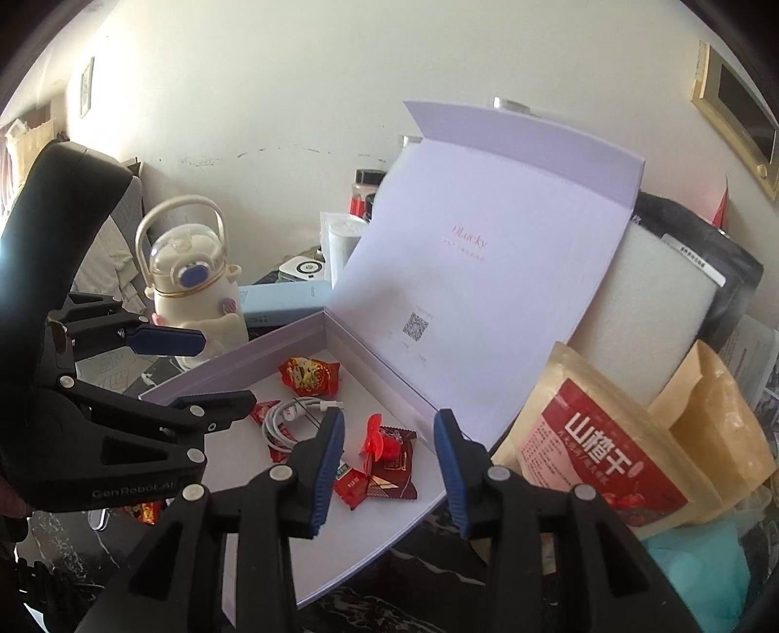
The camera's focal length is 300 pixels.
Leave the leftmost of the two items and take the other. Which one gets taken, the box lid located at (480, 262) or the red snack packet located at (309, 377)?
The box lid.
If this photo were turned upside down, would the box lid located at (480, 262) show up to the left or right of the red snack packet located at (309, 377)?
Left.
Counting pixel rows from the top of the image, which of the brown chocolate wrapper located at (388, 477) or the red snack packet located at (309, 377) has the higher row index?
The brown chocolate wrapper.
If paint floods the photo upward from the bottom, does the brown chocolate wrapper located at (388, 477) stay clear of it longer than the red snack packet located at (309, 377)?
No.
